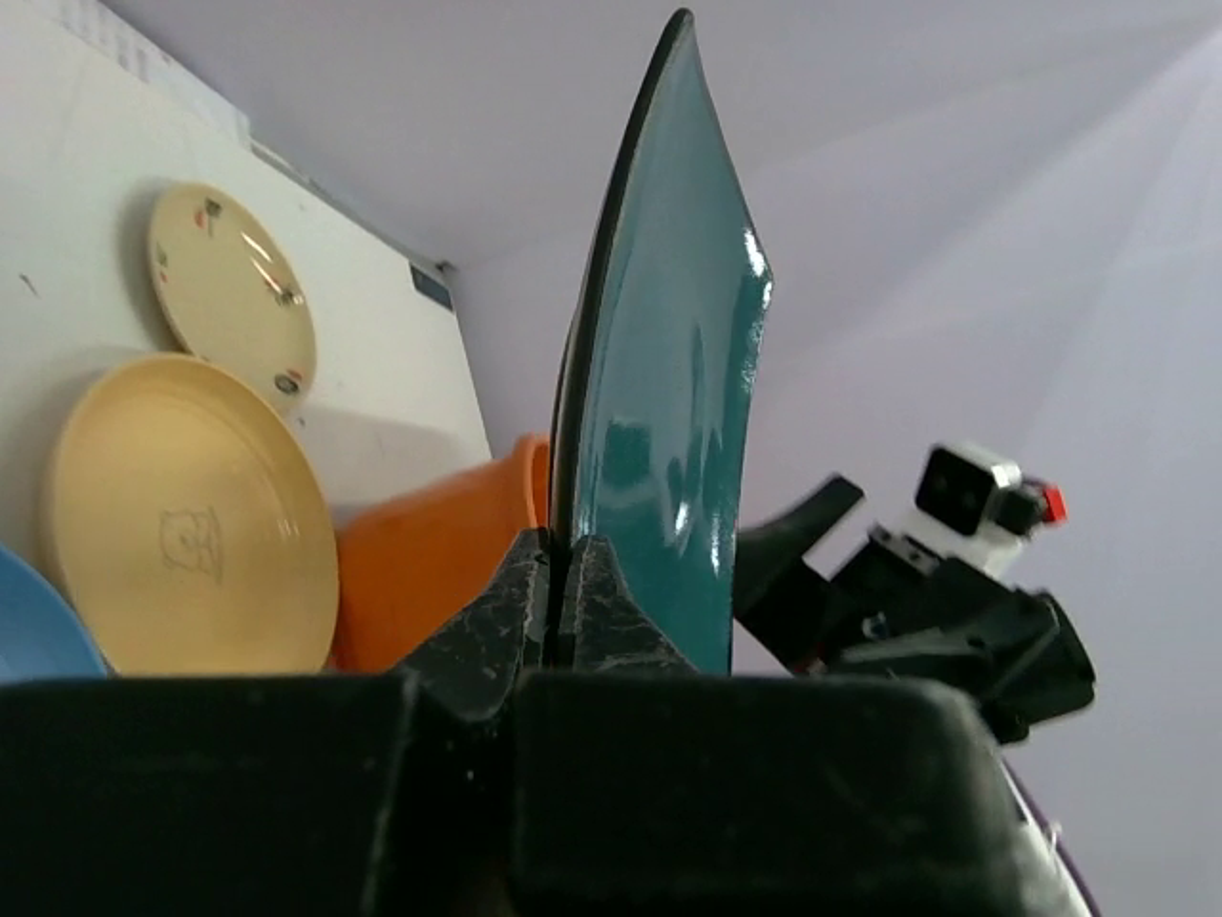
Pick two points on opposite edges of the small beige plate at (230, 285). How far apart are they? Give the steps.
Real span ~ 15.8 cm
Edge pixels: (173, 183), (290, 416)
Apparent span = sqrt((290 - 173)**2 + (416 - 183)**2) = 261 px
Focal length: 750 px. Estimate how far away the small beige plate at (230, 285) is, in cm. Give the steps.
Depth = focal length * real span / apparent span = 750 * 15.8 / 261 = 45.4 cm
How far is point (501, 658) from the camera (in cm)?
8.4
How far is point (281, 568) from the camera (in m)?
0.46
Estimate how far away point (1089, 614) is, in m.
0.82
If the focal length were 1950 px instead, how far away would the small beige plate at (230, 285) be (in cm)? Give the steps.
Depth = focal length * real span / apparent span = 1950 * 15.8 / 261 = 118.0 cm
